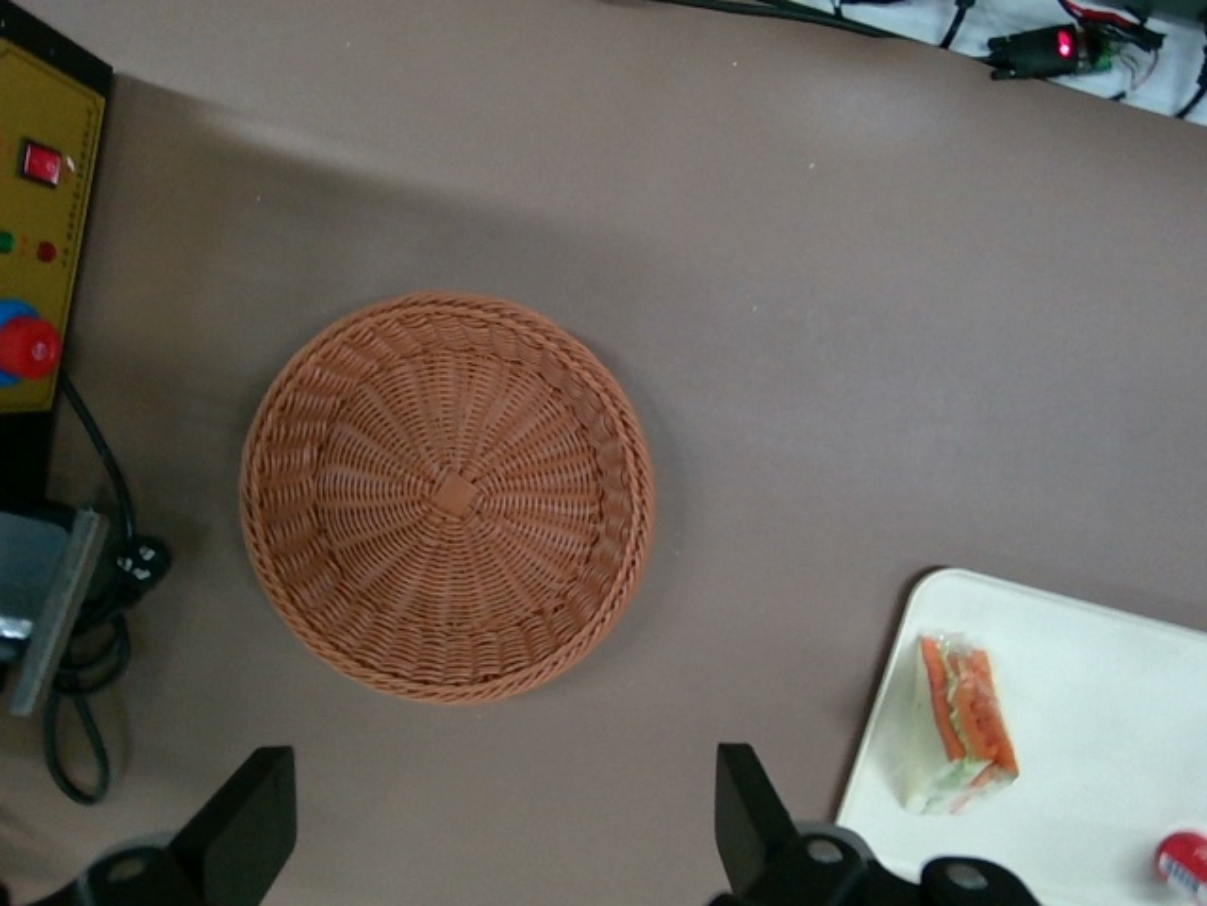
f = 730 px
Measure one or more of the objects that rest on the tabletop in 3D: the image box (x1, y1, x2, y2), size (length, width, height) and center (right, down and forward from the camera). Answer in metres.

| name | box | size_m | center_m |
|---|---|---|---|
| round wicker basket | [241, 294, 654, 702] | [0.284, 0.282, 0.057] | [-0.111, 0.034, 0.539] |

